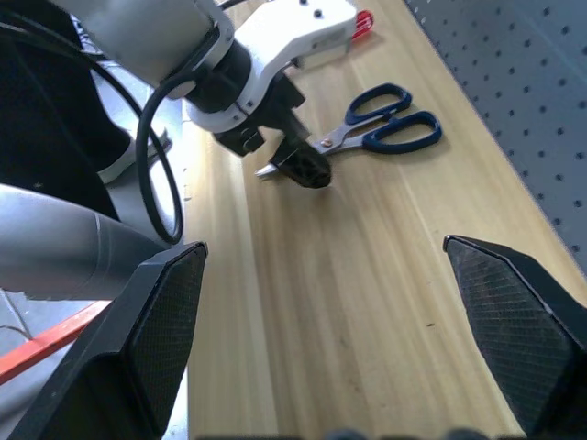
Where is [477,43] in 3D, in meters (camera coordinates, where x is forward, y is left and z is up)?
(0.338, -0.177, 0.168)

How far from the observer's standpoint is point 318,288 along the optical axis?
263mm

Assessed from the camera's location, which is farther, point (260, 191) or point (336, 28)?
point (260, 191)

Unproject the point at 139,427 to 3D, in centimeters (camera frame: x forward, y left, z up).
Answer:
(6.9, 2.9, -4.0)

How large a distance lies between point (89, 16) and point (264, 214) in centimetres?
18.0

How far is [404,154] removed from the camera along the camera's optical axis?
1.016ft

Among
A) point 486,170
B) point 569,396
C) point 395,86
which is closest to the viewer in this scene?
point 569,396

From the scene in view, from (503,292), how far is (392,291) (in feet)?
0.59

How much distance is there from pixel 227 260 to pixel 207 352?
0.07m

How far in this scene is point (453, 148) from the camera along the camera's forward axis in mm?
301

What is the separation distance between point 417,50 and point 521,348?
379 mm

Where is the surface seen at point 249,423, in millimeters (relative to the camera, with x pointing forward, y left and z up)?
(224, 26, -128)

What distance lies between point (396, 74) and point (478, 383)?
288 mm

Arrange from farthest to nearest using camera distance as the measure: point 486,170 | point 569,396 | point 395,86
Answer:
point 395,86 → point 486,170 → point 569,396

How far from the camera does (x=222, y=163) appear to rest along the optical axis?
1.129 feet

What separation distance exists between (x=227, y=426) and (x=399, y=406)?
4.24 inches

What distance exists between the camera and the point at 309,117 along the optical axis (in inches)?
13.84

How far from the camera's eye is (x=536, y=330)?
67 mm

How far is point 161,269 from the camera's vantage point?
0.258ft

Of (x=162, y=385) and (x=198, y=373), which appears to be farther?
(x=198, y=373)

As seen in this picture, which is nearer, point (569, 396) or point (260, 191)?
point (569, 396)

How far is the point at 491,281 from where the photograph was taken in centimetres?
8.2

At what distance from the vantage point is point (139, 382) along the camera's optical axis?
63 millimetres
